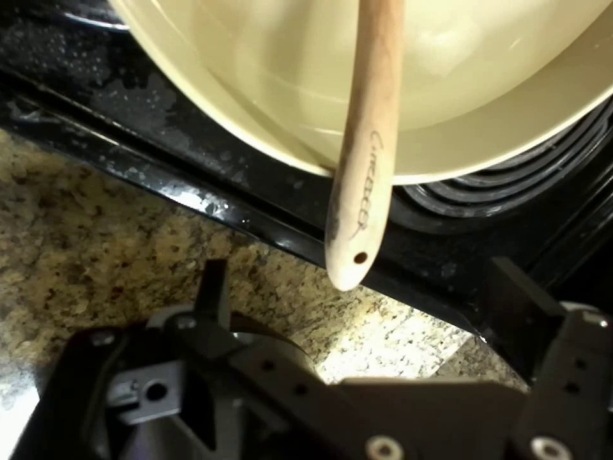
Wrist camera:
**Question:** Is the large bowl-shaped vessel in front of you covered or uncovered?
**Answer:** uncovered

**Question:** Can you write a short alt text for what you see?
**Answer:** A wooden utensil handle sticks out over the rim of a pale yellow vessel on a black coil-burner stove, beside a speckled countertop.

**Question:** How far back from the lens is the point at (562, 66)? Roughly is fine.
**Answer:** 24 cm

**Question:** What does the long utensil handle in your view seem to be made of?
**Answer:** light-colored wood

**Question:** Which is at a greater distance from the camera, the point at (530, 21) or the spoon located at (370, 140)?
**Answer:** the point at (530, 21)

